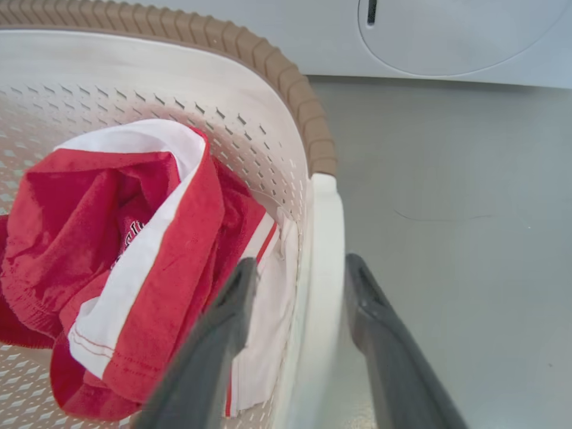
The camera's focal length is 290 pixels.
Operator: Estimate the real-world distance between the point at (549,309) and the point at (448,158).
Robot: 5 inches
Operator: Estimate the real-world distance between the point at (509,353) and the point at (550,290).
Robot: 2 inches
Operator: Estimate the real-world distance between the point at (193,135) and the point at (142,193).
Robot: 2 inches
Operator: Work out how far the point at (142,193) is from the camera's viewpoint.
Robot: 8 inches
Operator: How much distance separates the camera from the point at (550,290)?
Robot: 8 inches
